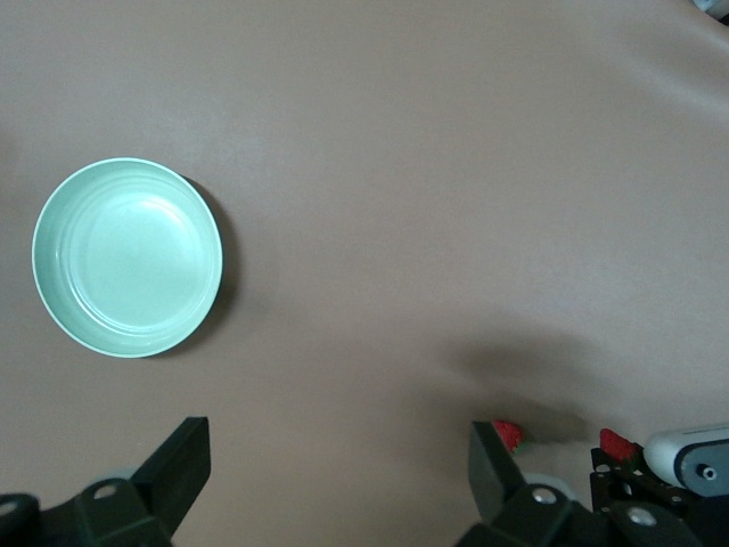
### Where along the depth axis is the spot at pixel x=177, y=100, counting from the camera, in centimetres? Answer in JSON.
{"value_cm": 44.5}

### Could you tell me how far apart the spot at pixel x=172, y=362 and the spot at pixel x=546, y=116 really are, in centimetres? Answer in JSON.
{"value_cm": 44.8}

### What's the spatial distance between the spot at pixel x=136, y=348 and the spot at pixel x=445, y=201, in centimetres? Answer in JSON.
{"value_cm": 34.3}

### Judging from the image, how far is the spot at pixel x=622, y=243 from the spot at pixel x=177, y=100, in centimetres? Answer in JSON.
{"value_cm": 46.3}

